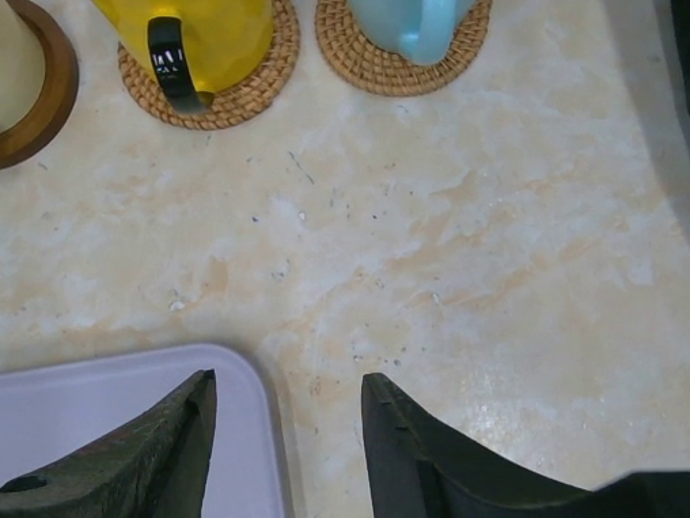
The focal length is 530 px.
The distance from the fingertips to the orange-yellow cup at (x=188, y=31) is 17.9 centimeters.
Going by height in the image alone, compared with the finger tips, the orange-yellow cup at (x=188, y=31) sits higher.
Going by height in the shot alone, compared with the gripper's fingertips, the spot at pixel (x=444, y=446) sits lower.
